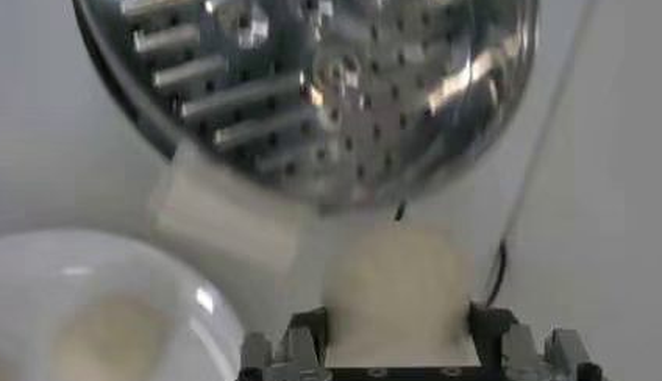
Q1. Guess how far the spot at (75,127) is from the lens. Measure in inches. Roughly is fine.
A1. It's about 18 in away.

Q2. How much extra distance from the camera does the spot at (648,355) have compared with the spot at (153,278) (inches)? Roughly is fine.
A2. The spot at (648,355) is 7 in farther back.

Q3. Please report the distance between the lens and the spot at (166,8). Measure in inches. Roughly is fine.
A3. It's 13 in away.

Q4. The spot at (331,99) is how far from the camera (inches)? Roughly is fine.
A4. Around 15 in.

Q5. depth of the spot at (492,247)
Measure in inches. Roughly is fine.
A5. Maybe 23 in.

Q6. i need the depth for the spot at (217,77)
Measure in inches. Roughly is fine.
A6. The spot at (217,77) sits about 14 in away.

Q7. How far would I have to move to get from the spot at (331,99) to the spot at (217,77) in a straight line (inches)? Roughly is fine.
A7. My estimate is 3 in.

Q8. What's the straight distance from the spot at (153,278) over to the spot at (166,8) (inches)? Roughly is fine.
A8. Around 9 in, point to point.

